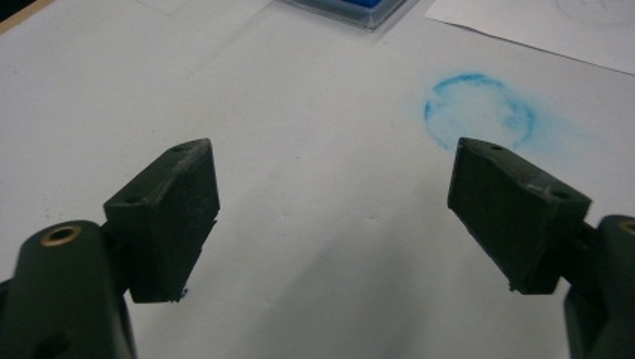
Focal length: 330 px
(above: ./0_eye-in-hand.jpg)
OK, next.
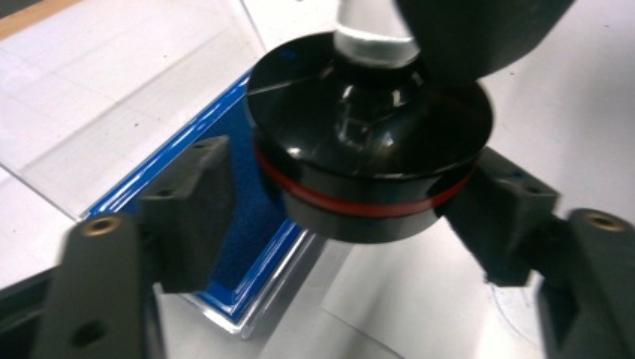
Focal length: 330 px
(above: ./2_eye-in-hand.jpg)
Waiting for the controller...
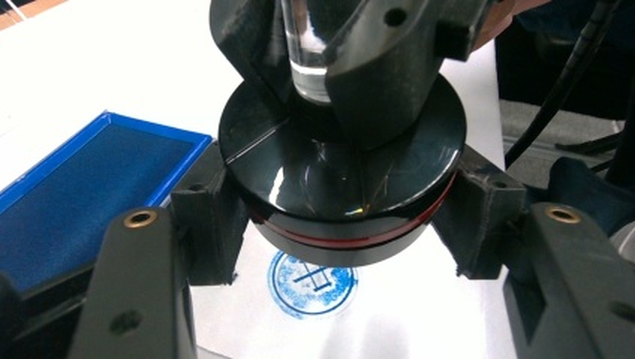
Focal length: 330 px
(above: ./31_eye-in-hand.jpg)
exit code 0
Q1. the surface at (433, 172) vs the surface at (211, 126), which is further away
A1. The surface at (211, 126)

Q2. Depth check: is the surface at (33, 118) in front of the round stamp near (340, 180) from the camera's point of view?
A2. No

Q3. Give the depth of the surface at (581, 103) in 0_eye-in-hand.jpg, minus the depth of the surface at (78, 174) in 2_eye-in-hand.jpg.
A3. -3.5 cm

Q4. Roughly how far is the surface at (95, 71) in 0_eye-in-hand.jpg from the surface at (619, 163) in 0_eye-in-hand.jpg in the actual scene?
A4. 30.5 cm

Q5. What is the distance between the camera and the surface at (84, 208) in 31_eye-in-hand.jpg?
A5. 17.0 cm

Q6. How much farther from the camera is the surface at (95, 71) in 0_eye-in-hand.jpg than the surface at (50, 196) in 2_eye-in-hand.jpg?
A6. 6.9 cm

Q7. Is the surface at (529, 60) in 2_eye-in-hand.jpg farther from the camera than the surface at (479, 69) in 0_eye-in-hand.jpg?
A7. Yes

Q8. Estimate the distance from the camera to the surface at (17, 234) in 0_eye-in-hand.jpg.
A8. 16.4 cm

